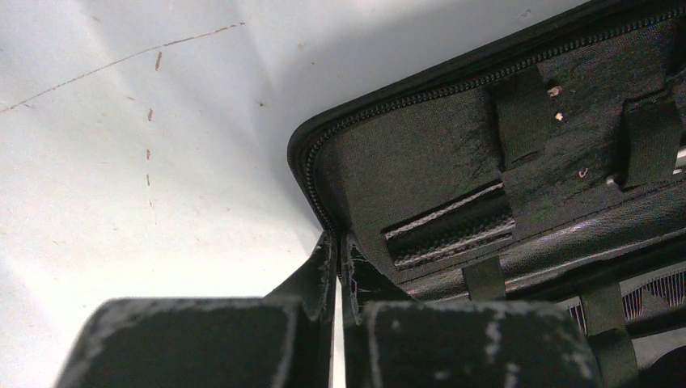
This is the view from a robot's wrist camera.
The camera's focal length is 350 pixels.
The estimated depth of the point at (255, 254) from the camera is 158 millimetres.
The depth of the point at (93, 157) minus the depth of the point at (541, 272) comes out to -41 millimetres.
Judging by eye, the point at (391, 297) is 79 millimetres from the camera.
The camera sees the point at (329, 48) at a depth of 117 millimetres.
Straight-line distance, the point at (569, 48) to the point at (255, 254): 145 millimetres.
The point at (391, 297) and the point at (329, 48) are 83 millimetres apart.
